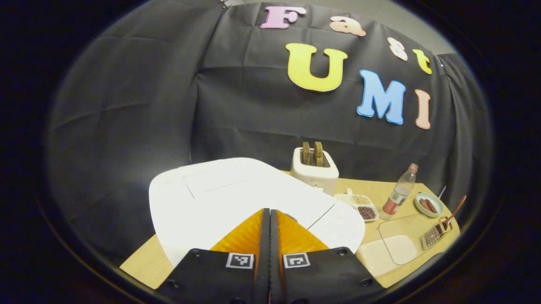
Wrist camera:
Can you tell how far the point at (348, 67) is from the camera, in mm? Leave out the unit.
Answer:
606
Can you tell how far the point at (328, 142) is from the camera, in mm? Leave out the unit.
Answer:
738
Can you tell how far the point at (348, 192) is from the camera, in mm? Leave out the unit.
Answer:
537
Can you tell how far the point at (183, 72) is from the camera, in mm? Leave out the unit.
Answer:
643
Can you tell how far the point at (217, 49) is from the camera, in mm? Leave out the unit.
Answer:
701
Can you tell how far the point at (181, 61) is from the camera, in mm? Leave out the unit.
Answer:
593
